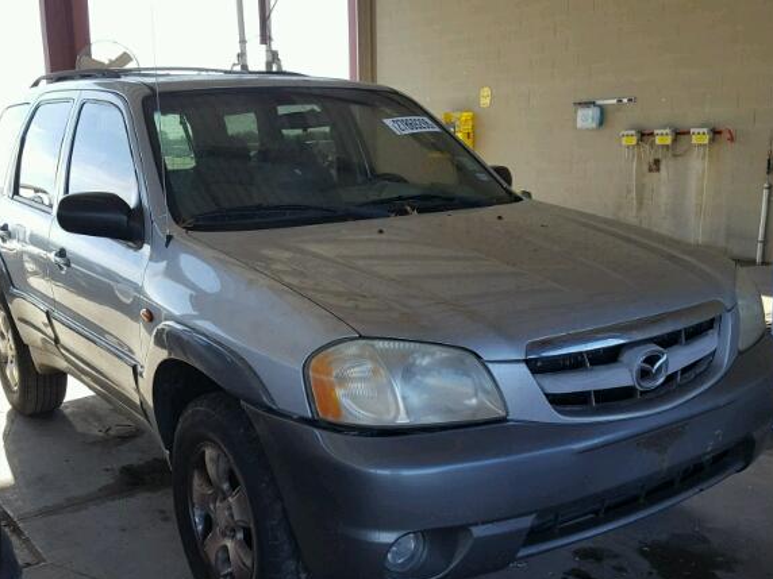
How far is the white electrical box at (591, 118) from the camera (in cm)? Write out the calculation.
Edge pixels: (575, 117), (603, 117)
Physical size ≈ 32.1 cm
Apparent size = 603 - 575 = 28 px
Focal length ≈ 830 px
Depth = focal length · physical size / apparent size = 830 · 32.1 / 28 = 951.5 cm
